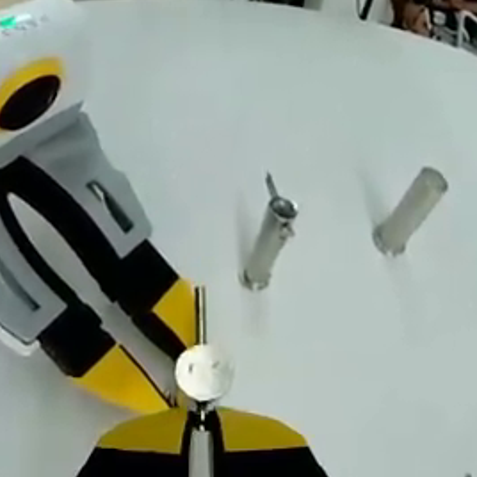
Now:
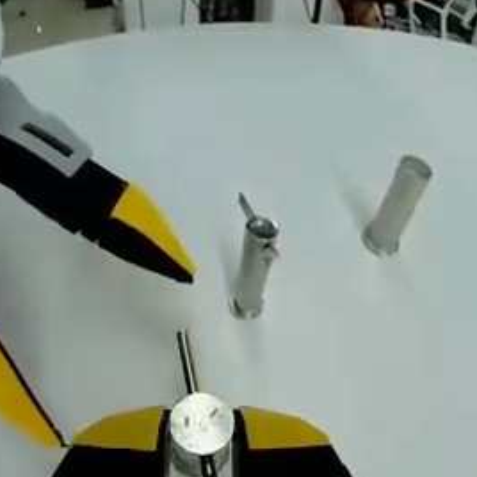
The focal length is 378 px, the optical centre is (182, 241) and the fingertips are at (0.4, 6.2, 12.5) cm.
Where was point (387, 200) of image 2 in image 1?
[401, 204]
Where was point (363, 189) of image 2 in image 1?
[382, 189]
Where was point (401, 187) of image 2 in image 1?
[417, 195]
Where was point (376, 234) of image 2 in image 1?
[386, 234]
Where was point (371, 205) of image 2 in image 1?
[386, 206]
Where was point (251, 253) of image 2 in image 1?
[269, 230]
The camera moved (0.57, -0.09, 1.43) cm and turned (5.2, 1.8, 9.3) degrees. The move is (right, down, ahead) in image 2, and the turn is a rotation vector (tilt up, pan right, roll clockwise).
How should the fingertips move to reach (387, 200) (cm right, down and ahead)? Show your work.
In image 1: (401, 204)
Lens distortion: too large to triangulate
Depth ≈ 19.5 cm
Right of the camera ≈ 11.8 cm
Down from the camera ≈ -2.4 cm
Offset = (right, down, depth) - fingertips = (11.8, -2.4, 19.5) - (0.4, 6.2, 12.5) = (11.4, -8.6, 7.0) cm
Between the fingers? no
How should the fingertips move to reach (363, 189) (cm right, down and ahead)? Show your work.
In image 1: (382, 189)
Lens distortion: too large to triangulate
Depth ≈ 25.3 cm
Right of the camera ≈ 13.3 cm
Down from the camera ≈ -3.8 cm
Offset = (right, down, depth) - fingertips = (13.3, -3.8, 25.3) - (0.4, 6.2, 12.5) = (12.9, -10.0, 12.8) cm
Between the fingers? no
